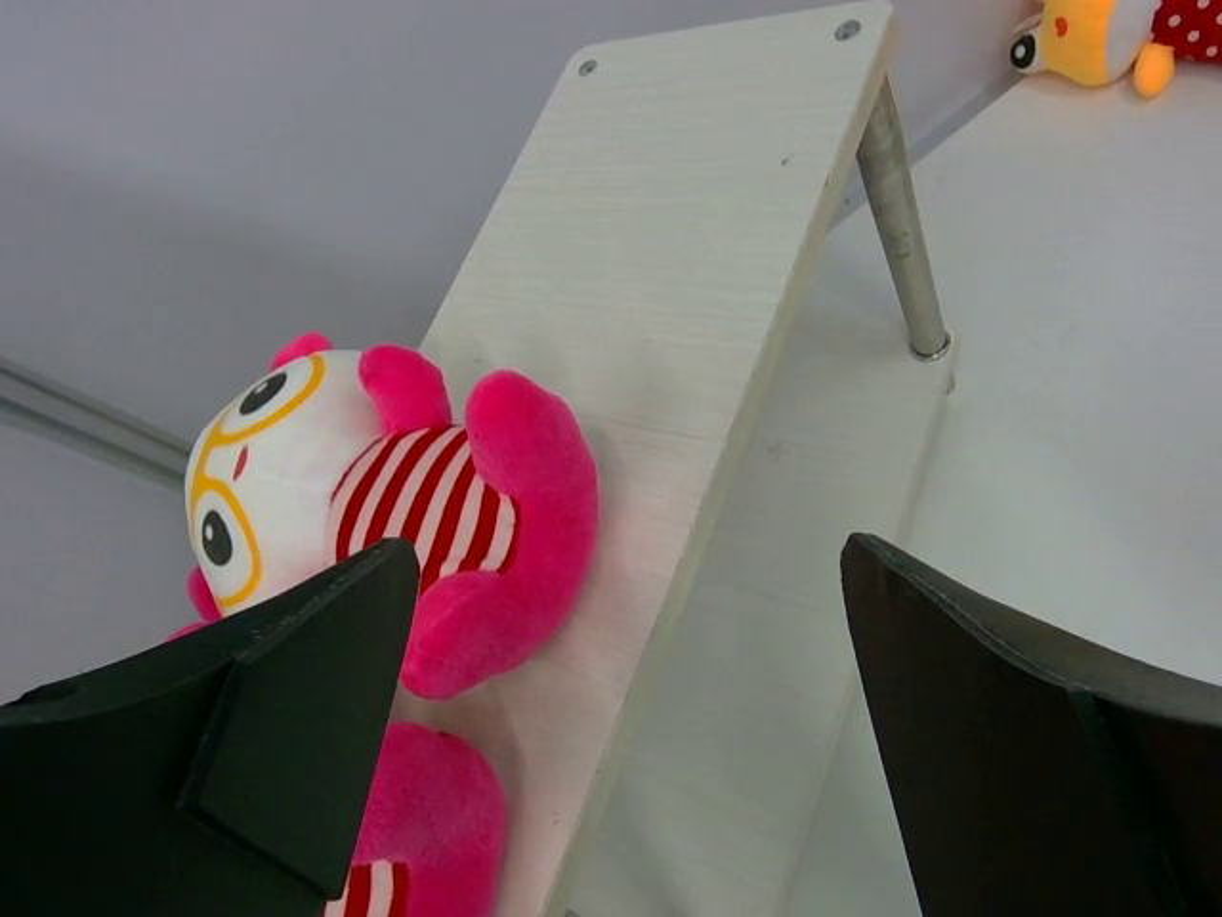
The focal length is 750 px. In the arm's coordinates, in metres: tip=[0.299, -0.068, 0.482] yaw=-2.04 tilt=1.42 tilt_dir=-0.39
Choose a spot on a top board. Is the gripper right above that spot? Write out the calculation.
Top board: pixel (707, 287)
Where the gripper would land: (802, 684)
Gap right in the picture ≈ -0.020 m
Gap up in the picture ≈ 0.172 m
Picture right, in the arm's axes = (cos(yaw), sin(yaw)) = (cos(-2.04), sin(-2.04)) = (-0.452, -0.892)
Picture up, in the arm's axes = (-sin(yaw), cos(yaw)) = (0.892, -0.452)
Move = gap right × picture right + gap up × picture up = -0.020 × (-0.452, -0.892) + 0.172 × (0.892, -0.452) = (0.162, -0.060) m
Target = tip + move = (0.299, -0.068) + (0.162, -0.060) = (0.461, -0.128) m
Distance to move = √(0.162² + (-0.060)²) = 0.173 m
Lined up (within 0.02 m)? 0.173 ≥ 0.02, so no
